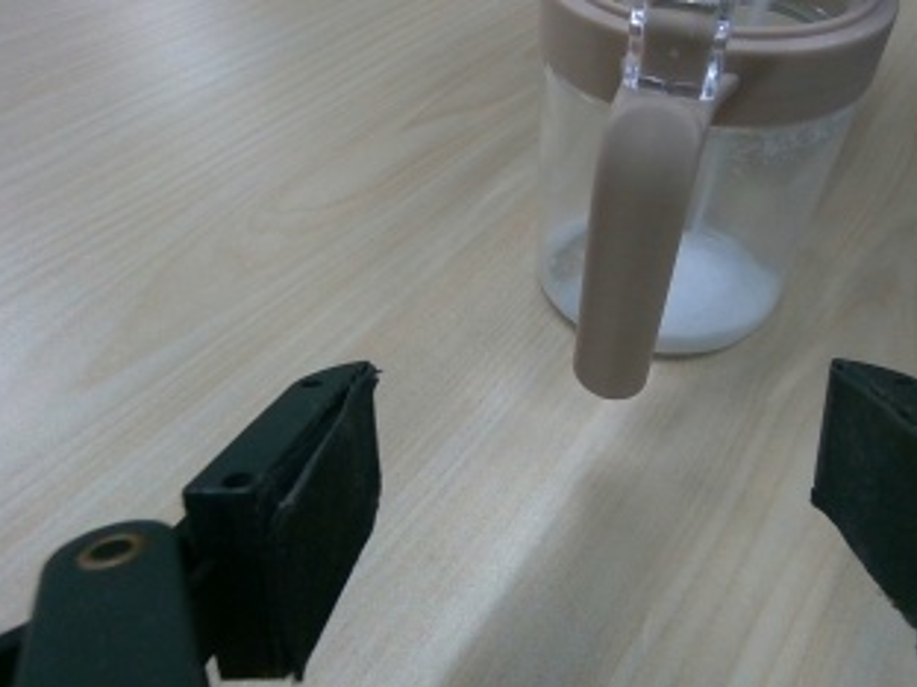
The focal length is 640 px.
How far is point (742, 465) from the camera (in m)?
0.169
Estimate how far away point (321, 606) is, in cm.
7.8
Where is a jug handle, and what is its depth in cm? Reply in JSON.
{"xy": [659, 124], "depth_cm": 11.1}
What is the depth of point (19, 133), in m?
0.264
